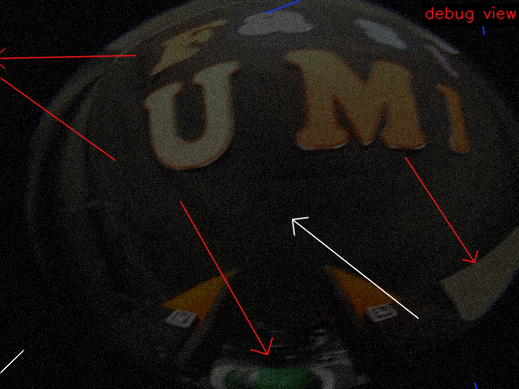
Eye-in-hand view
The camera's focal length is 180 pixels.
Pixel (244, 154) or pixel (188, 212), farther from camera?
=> Pixel (188, 212).
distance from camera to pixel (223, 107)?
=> Approx. 15.7 in.
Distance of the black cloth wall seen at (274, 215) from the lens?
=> Approx. 18.1 in.
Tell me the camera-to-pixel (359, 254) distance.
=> Approx. 17.4 in.
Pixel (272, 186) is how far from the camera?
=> Approx. 17.2 in.
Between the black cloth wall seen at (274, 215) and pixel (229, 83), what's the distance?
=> Approx. 16.8 in.
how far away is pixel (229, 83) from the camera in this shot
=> Approx. 14.7 in.
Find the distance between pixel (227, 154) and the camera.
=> Approx. 17.1 in.
